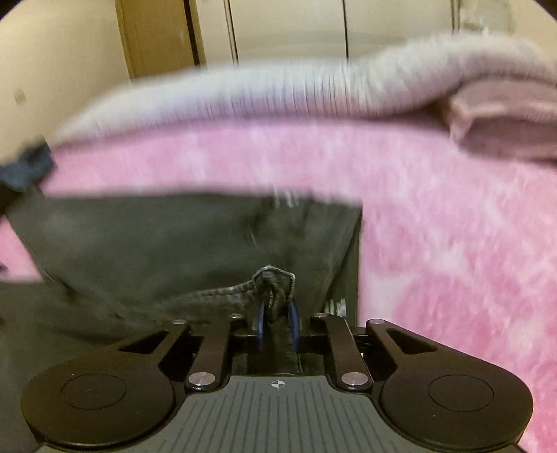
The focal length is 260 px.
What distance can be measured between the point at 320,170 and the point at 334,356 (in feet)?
1.228

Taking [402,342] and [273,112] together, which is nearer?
[402,342]

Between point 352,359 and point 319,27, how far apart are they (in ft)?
6.271

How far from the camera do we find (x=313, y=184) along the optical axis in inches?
14.90

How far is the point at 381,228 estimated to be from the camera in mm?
294

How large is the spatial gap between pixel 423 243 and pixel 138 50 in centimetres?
243.1

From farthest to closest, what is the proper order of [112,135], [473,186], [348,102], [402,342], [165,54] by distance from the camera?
[165,54]
[112,135]
[348,102]
[473,186]
[402,342]

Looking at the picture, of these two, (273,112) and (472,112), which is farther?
(273,112)

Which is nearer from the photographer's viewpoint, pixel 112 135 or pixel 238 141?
pixel 238 141

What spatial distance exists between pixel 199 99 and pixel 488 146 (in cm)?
73.5

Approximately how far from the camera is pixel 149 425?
0.038 m

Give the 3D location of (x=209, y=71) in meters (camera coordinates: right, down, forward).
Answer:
(-0.242, -0.618, 0.774)

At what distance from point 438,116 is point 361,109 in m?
0.226

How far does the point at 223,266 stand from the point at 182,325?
0.149m

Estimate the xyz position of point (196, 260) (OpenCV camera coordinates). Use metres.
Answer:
(-0.076, 0.017, 0.242)

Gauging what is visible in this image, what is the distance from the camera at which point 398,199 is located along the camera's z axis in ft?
1.087

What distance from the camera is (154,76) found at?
5.480ft

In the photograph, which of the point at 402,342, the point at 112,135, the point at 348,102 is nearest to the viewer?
the point at 402,342

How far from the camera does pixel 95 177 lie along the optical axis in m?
0.552

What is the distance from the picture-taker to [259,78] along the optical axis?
60.5 centimetres

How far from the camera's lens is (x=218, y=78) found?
2.136 feet

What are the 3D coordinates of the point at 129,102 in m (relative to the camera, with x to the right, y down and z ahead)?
(-0.527, -0.505, 0.727)

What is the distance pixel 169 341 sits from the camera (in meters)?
0.074
